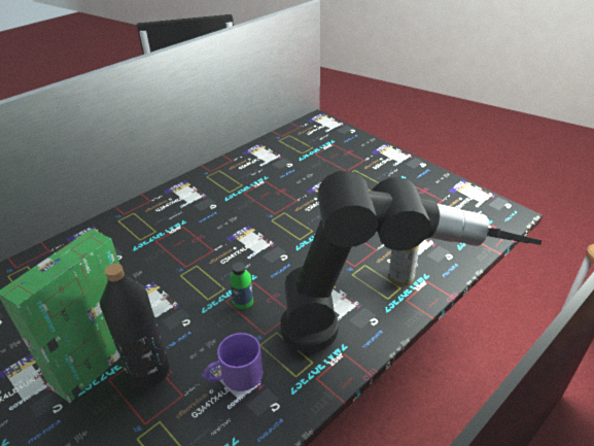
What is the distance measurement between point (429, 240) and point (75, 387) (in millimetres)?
951

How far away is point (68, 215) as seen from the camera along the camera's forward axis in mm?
1531

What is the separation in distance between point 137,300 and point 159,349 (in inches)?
6.15

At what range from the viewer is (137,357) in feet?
3.514

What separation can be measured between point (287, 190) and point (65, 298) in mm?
816

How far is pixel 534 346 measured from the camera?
91.1cm

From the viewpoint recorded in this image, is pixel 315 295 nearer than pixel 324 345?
Yes

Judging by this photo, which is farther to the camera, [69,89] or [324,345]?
[69,89]

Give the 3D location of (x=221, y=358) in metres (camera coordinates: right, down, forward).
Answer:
(-0.159, 0.289, 1.134)

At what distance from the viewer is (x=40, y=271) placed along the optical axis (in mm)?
987

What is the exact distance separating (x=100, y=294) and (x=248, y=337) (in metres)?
0.313

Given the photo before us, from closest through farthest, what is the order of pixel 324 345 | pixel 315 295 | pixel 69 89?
pixel 315 295, pixel 324 345, pixel 69 89

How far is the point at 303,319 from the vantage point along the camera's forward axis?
44.70 inches

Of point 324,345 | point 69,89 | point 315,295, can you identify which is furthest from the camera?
point 69,89

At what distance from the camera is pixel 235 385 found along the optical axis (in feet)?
3.652

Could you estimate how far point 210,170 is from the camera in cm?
176.6

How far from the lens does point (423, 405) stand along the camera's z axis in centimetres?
183.1

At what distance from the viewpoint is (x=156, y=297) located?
1338 millimetres

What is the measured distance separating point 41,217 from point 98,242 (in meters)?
0.535

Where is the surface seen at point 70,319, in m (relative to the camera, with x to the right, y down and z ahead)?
(-0.435, 0.186, 1.037)

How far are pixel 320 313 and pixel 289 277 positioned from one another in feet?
0.378

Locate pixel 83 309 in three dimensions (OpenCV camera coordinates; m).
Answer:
(-0.417, 0.170, 1.057)
